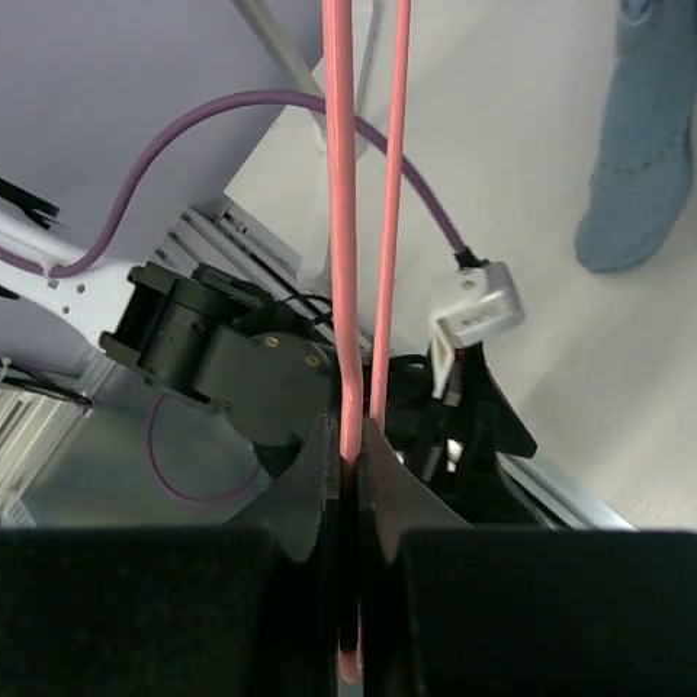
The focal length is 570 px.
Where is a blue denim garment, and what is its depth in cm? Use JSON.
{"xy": [642, 177], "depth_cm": 37.4}
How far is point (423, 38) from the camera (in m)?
0.664
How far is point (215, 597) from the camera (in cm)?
3.2
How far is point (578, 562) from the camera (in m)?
0.033
